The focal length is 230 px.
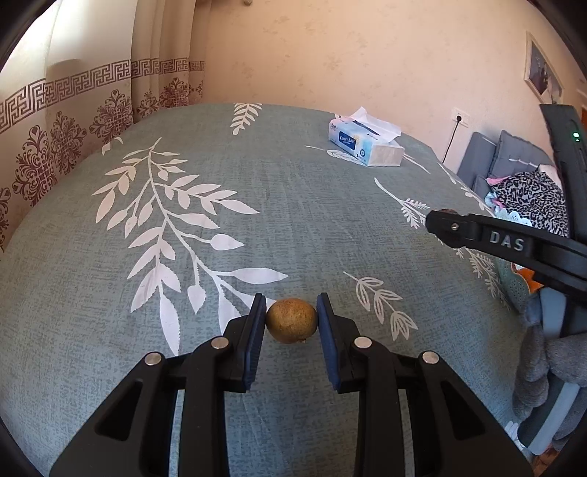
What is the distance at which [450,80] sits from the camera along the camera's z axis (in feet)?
2.72

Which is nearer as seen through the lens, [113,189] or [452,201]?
[113,189]

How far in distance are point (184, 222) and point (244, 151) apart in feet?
0.56

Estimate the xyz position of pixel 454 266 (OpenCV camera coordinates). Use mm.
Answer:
(187, 28, 208)

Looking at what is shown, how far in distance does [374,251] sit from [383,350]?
0.493 feet

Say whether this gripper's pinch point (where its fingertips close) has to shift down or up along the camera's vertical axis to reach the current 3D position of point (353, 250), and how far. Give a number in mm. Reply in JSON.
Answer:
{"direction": "up", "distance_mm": 27}

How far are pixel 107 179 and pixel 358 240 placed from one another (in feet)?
1.04

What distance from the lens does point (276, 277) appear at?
17.0 centimetres

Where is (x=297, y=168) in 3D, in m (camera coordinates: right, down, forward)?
(0.008, -0.101, 0.296)

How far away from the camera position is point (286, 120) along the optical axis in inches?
16.91

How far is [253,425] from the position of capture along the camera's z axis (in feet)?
0.30

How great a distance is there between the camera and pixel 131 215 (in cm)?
18.8

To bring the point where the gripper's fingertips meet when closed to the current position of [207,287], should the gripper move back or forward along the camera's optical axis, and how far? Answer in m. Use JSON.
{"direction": "forward", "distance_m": 0.023}

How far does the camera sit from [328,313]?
9.6cm

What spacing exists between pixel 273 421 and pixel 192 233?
160 mm

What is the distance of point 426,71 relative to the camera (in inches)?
32.15

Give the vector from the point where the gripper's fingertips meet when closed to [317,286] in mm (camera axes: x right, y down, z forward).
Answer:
(21, -1, 40)

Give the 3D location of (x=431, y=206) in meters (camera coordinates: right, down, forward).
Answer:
(0.217, -0.056, 0.297)

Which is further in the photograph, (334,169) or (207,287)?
(334,169)

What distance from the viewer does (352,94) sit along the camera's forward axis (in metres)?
0.94

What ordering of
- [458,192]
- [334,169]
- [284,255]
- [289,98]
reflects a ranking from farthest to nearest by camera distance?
1. [289,98]
2. [458,192]
3. [334,169]
4. [284,255]

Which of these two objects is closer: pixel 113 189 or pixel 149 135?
pixel 113 189

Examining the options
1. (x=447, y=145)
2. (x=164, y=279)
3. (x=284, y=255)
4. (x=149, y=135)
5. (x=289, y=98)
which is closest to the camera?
(x=164, y=279)

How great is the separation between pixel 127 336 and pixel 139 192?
6.71 inches

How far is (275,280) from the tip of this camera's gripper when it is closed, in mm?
39

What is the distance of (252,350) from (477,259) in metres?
0.30

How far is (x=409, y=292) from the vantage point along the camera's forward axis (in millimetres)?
176
